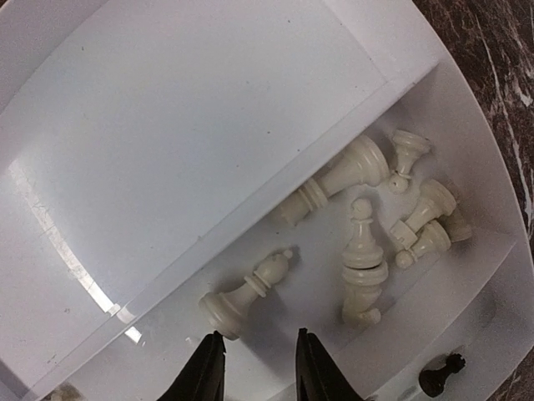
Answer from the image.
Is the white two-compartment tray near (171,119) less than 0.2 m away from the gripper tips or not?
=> yes
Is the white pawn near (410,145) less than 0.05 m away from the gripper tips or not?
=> no
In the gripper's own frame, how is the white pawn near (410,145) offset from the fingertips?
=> right by 0.056 m, up by 0.065 m and forward by 0.033 m
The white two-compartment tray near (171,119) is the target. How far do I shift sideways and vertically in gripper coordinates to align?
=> left by 0.031 m and up by 0.072 m
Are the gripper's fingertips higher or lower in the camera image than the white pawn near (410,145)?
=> lower
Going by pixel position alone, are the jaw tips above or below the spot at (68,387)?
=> above
